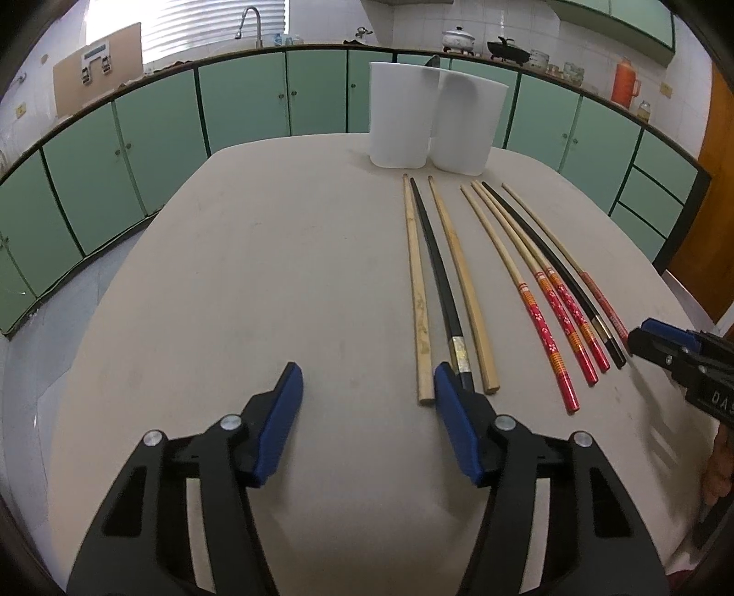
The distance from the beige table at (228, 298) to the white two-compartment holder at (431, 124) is twenty-seven centimetres.
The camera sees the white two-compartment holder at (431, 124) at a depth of twenty-six centimetres.
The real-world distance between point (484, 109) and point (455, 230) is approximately sixteen centimetres.
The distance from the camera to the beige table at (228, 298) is sixteen centimetres.
